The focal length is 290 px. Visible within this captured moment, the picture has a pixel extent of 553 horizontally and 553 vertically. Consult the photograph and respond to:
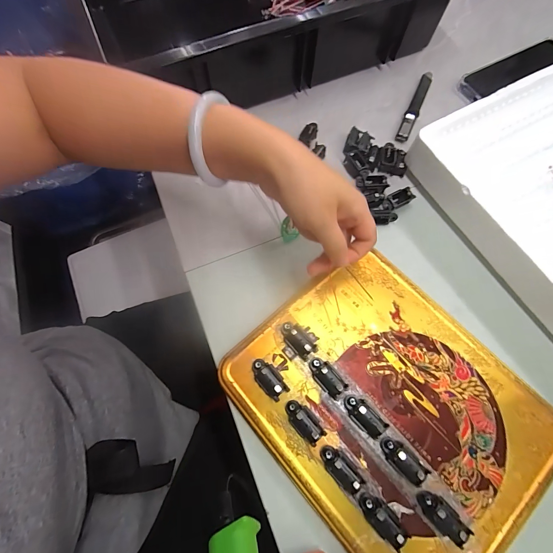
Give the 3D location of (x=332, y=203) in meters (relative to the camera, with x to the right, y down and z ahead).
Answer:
(0.040, -0.052, 0.211)

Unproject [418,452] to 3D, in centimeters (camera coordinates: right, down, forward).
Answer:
(11.1, 13.8, 23.0)

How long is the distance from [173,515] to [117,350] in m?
0.20

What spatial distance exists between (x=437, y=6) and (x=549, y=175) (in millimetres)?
243

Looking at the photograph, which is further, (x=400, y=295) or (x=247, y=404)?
(x=400, y=295)

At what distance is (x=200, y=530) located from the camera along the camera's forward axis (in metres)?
0.33

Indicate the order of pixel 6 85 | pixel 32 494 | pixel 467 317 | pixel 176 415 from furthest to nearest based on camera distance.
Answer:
pixel 176 415 → pixel 467 317 → pixel 6 85 → pixel 32 494

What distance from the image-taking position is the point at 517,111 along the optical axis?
329mm

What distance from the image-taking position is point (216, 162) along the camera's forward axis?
0.23 m

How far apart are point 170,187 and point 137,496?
1.110ft

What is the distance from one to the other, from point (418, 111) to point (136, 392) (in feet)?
1.61

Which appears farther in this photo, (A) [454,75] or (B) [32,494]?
(A) [454,75]

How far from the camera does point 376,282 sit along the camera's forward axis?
0.931 ft

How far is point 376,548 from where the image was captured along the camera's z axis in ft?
0.69

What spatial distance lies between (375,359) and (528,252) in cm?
16.8

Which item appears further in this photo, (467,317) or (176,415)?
(176,415)

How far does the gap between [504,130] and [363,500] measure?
38.6 centimetres

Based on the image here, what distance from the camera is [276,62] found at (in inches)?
14.77

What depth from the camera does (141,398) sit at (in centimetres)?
36.1

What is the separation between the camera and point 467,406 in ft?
0.80

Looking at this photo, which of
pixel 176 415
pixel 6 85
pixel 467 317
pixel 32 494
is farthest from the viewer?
pixel 176 415

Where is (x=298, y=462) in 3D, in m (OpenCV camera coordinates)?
(0.017, 0.144, 0.228)

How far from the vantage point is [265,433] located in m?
0.24
